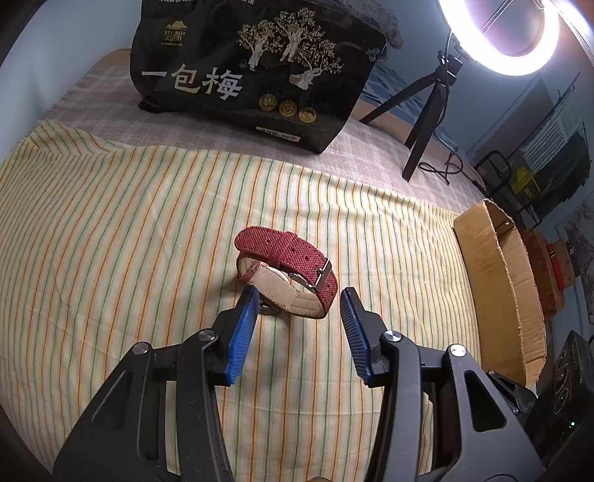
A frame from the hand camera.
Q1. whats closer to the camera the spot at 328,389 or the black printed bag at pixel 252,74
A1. The spot at 328,389 is nearer the lens.

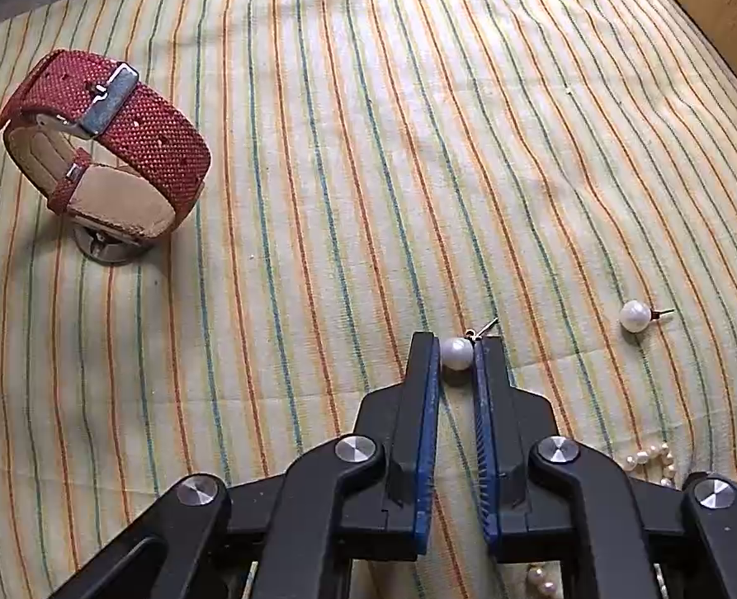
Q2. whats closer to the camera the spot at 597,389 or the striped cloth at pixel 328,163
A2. The spot at 597,389 is nearer the lens.

